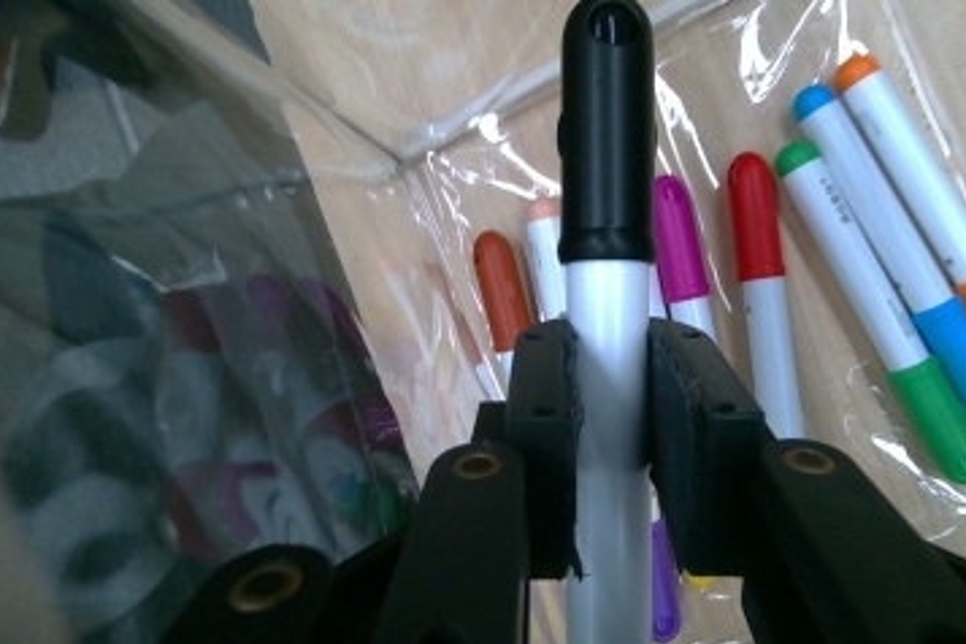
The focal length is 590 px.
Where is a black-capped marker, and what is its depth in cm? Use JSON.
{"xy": [604, 150], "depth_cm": 9.8}
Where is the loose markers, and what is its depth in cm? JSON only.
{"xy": [864, 258], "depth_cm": 20.5}
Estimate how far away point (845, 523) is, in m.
0.061
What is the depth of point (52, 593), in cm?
20.3
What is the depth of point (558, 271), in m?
0.222
